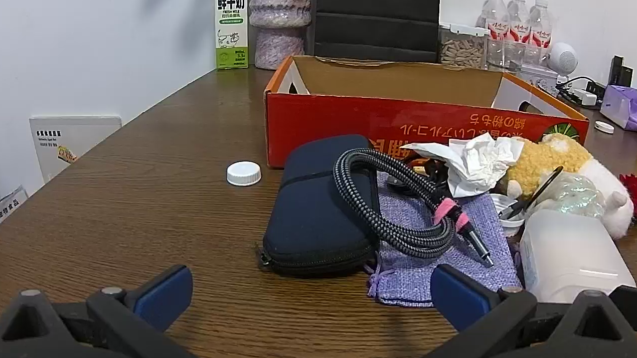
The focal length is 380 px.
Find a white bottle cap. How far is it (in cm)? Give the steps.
Location: (243, 172)
Edge pixels: (226, 173), (261, 173)
Size in pixels = 261 - 226 = 35 px
Actual size ~ 3.1 cm
Distance = focal length * actual size / size in pixels = 380 * 3.1 / 35 = 33.7 cm
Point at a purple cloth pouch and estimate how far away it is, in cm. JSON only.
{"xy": [425, 260], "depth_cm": 21.6}
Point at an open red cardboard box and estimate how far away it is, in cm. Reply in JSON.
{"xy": [415, 125], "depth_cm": 31.7}
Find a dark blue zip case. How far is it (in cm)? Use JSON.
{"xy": [315, 205], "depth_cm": 23.0}
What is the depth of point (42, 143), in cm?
107.9
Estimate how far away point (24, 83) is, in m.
0.991
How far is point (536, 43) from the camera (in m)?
0.732
